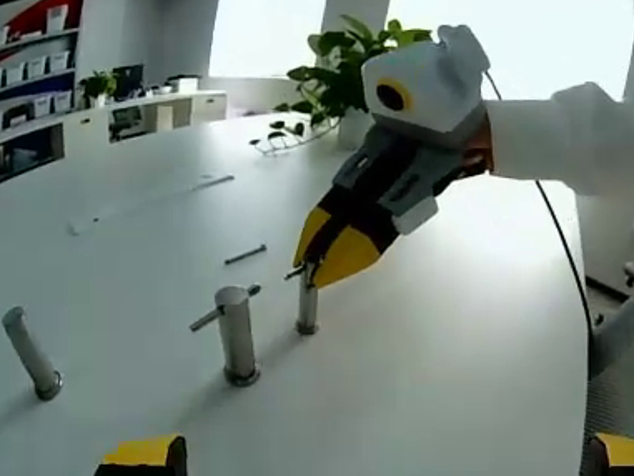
Operator: In this picture, how far from the camera is the point at [533, 393]?
Robot: 20.7 centimetres.
Operator: Is the camera more than 40 centimetres away from the point at [287, 152]? Answer yes or no.
Robot: Yes.
Operator: whether the point at [518, 458] is farther from the viewer than the point at [108, 193]
Answer yes or no.
Robot: No.
Operator: Between the point at [140, 143] and the point at [112, 193], which is at greater depth?
Robot: The point at [140, 143].
